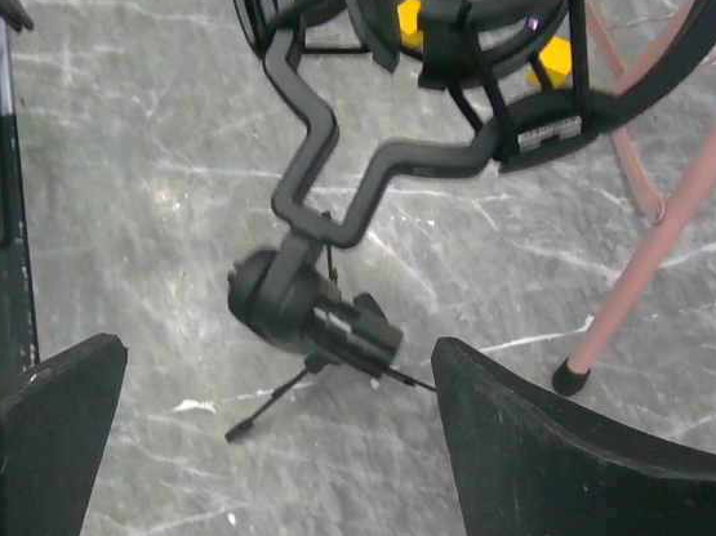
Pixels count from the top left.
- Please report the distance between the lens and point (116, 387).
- It's roughly 14.1 cm from the lens.
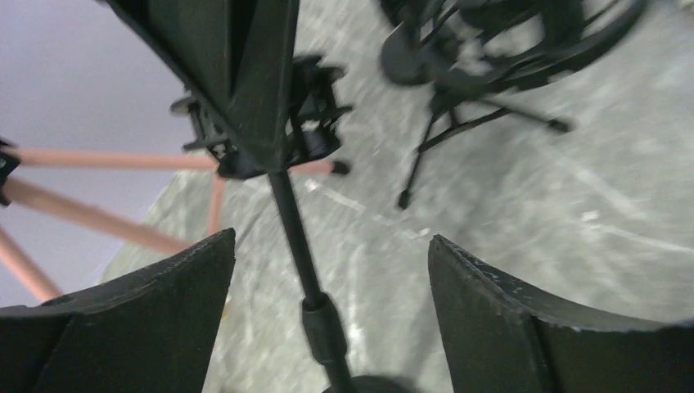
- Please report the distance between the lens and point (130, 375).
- It's roughly 7.8 cm from the lens.
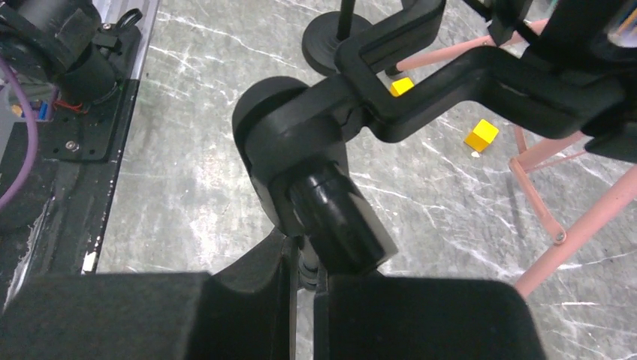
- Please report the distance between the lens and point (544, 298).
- It's roughly 35.7 cm from the lens.
